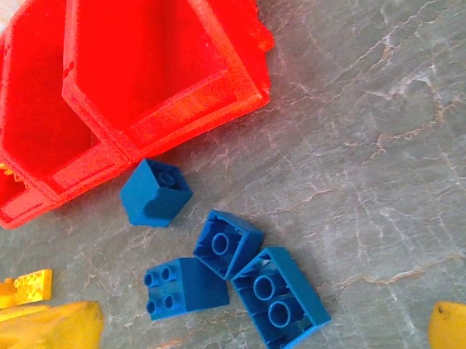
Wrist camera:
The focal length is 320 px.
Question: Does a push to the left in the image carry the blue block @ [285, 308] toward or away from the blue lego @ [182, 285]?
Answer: toward

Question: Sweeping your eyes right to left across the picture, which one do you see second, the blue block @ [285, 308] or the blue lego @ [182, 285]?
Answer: the blue lego

